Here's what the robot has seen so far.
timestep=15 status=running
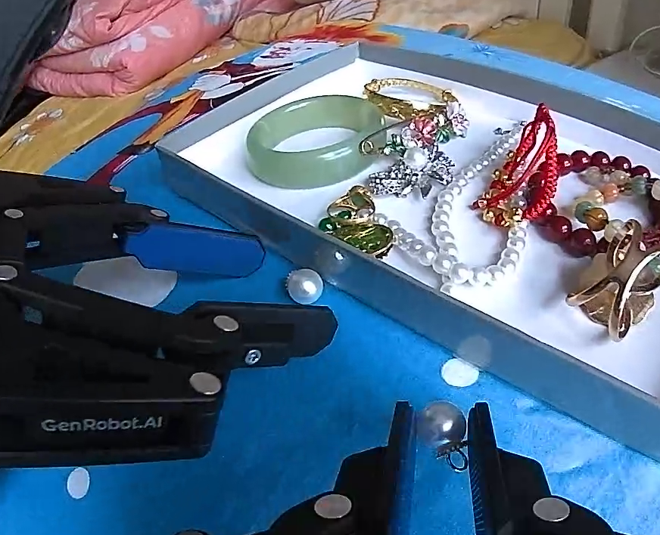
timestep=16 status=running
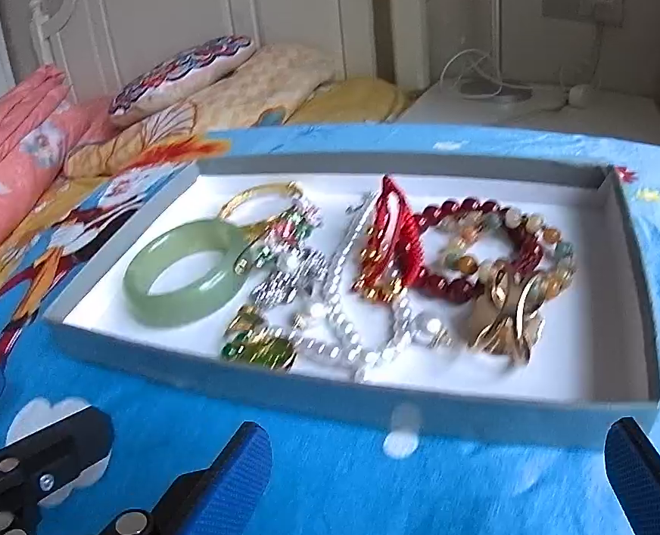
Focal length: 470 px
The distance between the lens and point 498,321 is 18 cm.
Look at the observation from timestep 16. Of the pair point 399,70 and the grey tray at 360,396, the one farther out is point 399,70.
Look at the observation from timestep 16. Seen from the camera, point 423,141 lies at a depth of 37 cm.
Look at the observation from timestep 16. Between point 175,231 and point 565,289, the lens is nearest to point 565,289.
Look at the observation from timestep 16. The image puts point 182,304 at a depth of 23 cm.
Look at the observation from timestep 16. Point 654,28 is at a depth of 73 cm.
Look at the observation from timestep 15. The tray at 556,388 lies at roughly 13 cm from the camera.
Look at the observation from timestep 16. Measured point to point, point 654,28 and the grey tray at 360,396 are 105 cm apart.
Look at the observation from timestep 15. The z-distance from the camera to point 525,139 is 21 cm.
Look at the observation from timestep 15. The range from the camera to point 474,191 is 22 cm.
